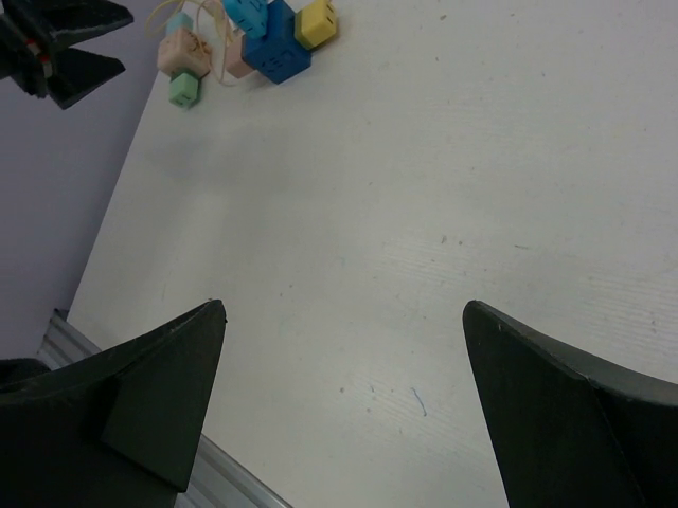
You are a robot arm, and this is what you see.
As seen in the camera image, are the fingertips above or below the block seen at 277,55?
below
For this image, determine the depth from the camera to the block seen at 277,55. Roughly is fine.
49 cm
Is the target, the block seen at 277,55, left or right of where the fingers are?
left
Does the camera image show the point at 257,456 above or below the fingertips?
below
